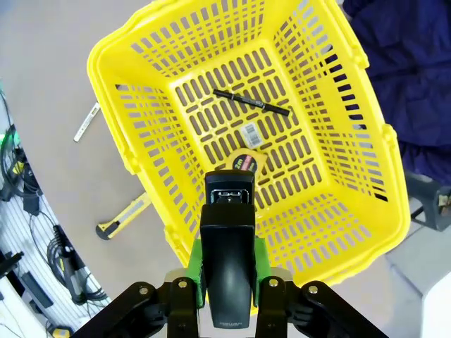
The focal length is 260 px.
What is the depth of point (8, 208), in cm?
62.1
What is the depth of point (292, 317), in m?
0.095
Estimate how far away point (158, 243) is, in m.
0.465
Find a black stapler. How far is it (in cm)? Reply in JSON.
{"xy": [227, 257], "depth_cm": 11.5}
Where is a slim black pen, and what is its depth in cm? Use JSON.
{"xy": [251, 101], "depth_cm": 38.8}
